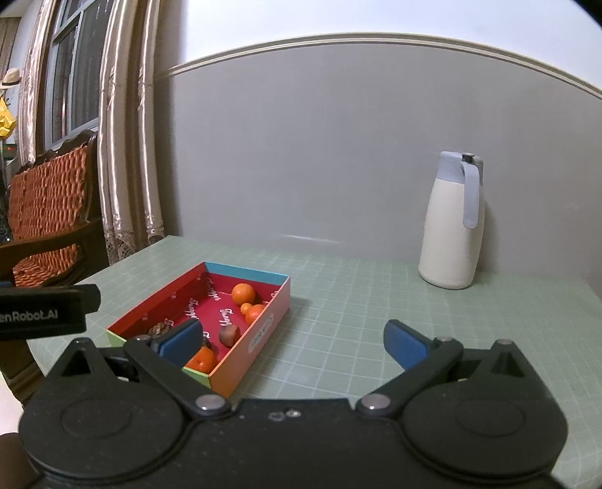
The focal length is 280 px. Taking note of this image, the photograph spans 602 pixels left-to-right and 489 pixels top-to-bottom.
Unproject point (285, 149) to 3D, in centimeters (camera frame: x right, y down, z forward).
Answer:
(-2.1, -26.2, 66.0)

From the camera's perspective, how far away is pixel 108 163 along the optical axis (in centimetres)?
69.0

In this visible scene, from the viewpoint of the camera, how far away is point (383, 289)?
1.682 feet

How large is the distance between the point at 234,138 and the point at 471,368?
747 millimetres

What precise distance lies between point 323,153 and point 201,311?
0.44 meters

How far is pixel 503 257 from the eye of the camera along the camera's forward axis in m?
0.54

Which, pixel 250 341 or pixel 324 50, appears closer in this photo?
pixel 250 341

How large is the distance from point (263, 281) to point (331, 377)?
20.2cm

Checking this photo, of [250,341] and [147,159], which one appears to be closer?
[250,341]

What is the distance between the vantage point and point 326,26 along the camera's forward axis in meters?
0.52

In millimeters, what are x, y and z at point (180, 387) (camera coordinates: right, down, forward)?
(-28, 33, 61)

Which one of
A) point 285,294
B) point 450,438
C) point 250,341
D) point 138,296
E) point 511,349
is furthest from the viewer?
point 138,296

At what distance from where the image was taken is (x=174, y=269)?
0.58m

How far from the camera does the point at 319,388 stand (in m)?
0.29

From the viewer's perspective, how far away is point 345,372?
0.32m

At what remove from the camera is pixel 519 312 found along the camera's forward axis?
395mm

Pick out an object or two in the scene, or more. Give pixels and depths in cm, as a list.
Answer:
- green gridded desk [339, 301]: 47.9 cm

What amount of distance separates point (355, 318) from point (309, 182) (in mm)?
371
